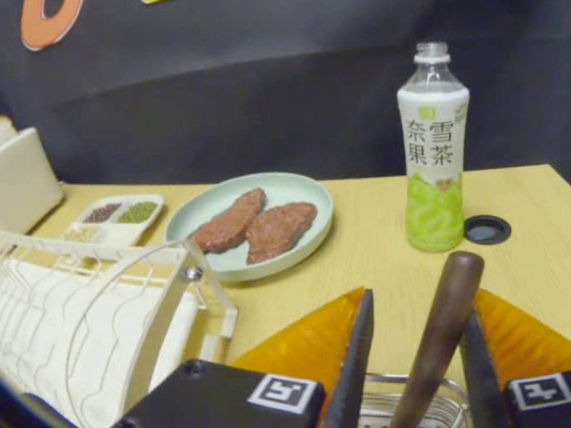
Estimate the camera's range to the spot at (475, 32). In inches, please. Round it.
15

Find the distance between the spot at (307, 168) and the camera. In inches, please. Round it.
23

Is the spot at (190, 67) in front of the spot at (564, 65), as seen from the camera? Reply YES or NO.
NO

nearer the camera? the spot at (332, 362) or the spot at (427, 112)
spot at (332, 362)

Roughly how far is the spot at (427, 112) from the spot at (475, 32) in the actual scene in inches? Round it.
13

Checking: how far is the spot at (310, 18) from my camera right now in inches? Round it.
18

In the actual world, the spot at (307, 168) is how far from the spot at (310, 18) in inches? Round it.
11

